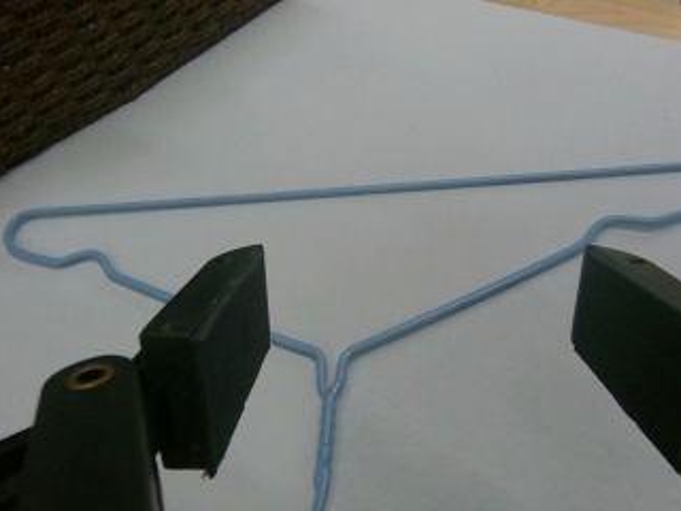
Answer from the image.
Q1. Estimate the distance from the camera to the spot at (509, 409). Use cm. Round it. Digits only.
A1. 18

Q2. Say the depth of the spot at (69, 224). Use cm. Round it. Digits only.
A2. 28

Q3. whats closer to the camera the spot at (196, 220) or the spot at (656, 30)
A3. spot at (196, 220)

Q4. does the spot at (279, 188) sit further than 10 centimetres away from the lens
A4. Yes.

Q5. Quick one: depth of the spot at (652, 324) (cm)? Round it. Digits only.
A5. 7

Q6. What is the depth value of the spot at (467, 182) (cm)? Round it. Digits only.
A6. 25

